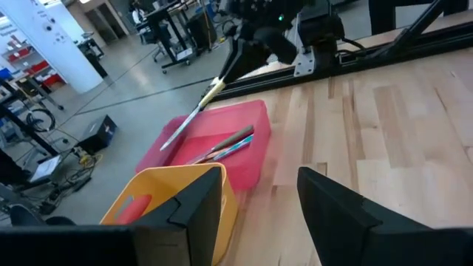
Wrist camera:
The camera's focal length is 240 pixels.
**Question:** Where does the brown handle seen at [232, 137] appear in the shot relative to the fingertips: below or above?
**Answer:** Above

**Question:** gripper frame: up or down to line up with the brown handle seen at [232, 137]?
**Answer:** Down

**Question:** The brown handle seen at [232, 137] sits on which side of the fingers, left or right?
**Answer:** Left

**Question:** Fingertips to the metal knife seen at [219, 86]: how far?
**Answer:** About 328 mm

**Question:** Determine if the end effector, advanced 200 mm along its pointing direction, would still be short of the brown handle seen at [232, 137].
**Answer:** Yep

